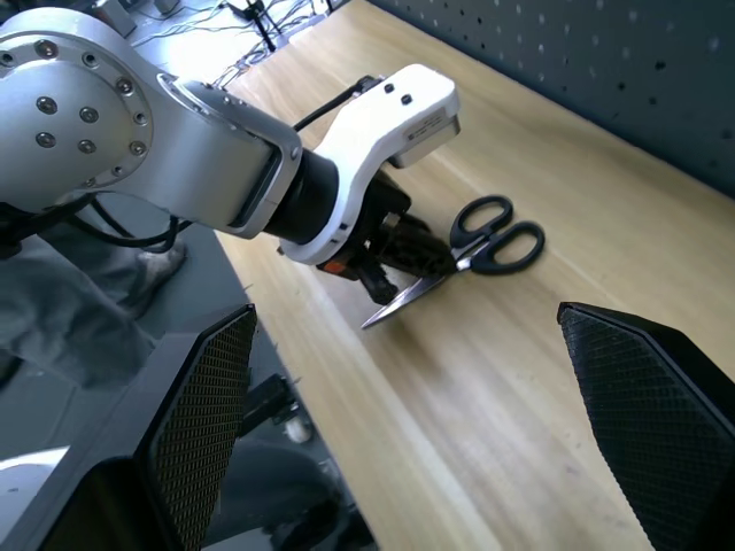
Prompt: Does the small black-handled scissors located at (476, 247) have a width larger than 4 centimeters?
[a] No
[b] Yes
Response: [b]

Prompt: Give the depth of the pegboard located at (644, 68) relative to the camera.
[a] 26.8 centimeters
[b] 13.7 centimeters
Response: [a]

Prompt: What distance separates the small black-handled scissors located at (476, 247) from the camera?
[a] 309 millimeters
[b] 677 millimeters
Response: [a]

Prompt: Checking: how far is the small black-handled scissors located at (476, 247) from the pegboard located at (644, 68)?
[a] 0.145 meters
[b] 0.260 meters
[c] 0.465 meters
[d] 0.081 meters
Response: [a]

